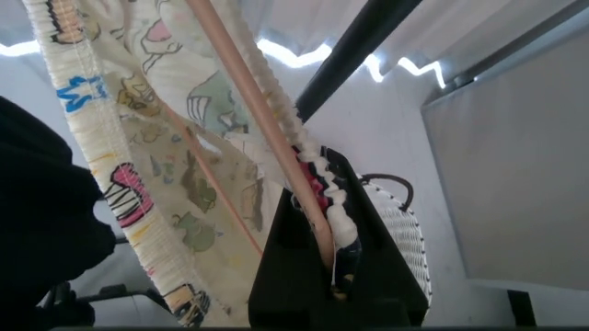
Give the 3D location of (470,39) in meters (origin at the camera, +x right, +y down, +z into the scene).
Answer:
(0.745, -0.520, 1.212)

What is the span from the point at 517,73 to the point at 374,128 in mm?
546

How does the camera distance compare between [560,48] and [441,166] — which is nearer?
[560,48]

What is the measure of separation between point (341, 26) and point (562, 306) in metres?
1.355

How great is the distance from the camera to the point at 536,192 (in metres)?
1.009

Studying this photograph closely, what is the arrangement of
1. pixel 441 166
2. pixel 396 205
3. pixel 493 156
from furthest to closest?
1. pixel 441 166
2. pixel 493 156
3. pixel 396 205

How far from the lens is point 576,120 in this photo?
900 millimetres

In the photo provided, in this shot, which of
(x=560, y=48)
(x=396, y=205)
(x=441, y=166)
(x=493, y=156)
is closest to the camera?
(x=396, y=205)

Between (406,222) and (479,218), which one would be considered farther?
(479,218)

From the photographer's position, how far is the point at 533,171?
1.011 m

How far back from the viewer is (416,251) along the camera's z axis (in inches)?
29.66

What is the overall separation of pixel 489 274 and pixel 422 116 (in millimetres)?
735

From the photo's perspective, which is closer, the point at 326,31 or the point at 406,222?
the point at 406,222

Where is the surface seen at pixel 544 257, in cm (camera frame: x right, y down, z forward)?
(87.0, 32.0, 99.8)

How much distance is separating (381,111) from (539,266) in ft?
2.696

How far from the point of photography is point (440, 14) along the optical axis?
104.0 cm

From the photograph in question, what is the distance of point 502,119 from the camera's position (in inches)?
43.18

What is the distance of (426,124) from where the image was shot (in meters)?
1.403

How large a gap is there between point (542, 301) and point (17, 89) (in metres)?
2.105

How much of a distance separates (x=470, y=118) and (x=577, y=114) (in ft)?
1.141

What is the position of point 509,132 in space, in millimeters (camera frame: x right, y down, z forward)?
(807, -117, 1078)

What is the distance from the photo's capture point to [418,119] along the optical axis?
54.95 inches

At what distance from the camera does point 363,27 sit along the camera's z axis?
0.169 metres
